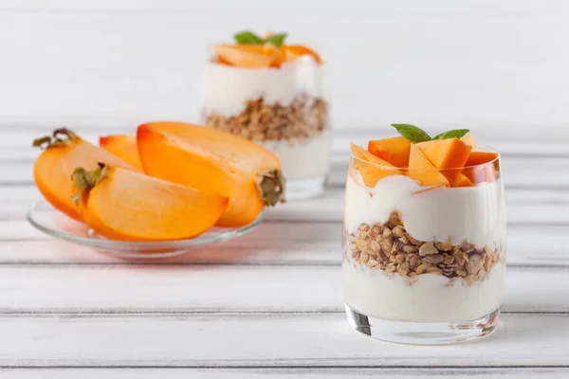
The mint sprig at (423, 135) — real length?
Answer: approx. 1.5 in
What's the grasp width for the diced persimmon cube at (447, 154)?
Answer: approx. 0.7 in
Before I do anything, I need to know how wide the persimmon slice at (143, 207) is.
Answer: approx. 1.4 in
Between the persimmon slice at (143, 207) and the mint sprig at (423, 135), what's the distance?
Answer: approx. 7.3 in
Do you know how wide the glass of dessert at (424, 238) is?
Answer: approx. 3.1 in
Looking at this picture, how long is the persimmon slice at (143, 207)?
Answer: approx. 3.2 in
